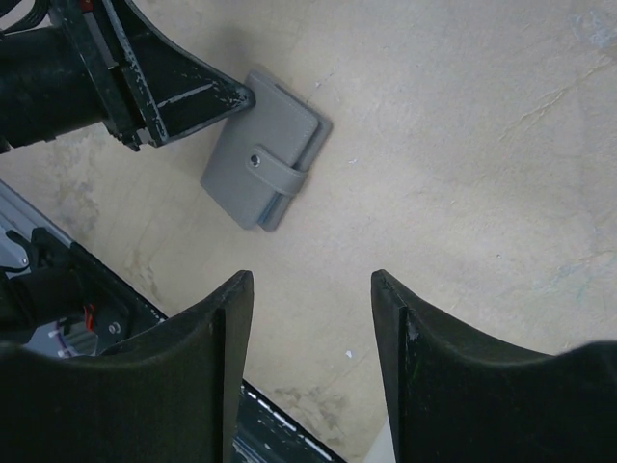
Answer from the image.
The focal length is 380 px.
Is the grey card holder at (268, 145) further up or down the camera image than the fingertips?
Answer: up
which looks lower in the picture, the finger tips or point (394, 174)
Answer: the finger tips
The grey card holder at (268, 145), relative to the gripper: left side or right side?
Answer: left
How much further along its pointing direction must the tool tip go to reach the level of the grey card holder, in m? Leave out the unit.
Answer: 0.154
